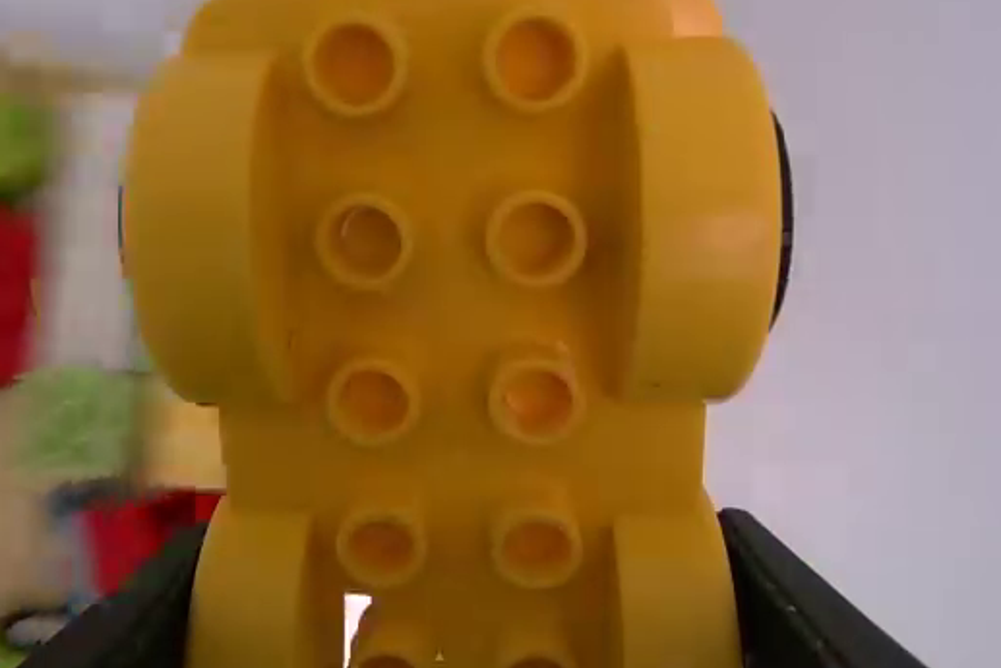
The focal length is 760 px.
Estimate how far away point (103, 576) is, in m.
0.24
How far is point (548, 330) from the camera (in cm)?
7.6
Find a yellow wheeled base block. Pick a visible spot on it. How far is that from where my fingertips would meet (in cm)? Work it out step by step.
Where the fingertips would meet: pixel (463, 560), depth ≈ 9.5 cm
Yellow wheeled base block: pixel (454, 339), depth ≈ 7.7 cm
Forward = object depth - fingertip depth = 7.7 - 9.5 = -1.8 cm
Right of the fingertips ≈ -0.1 cm
Down from the fingertips ≈ -2.9 cm
Total distance = √(forward² + right² + down²) = √((-1.8)² + (-0.1)² + (-2.9)²) = 3.4 cm
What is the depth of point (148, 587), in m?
0.08
